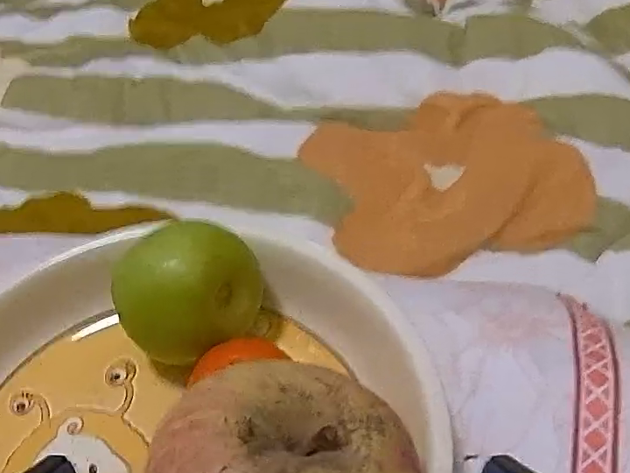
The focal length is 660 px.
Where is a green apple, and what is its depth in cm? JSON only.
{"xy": [188, 289], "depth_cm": 21.9}
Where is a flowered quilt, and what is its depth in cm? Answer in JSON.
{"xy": [543, 103], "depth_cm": 60.1}
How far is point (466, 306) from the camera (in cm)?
26.3
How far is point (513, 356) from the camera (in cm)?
23.6
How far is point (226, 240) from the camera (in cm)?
22.9
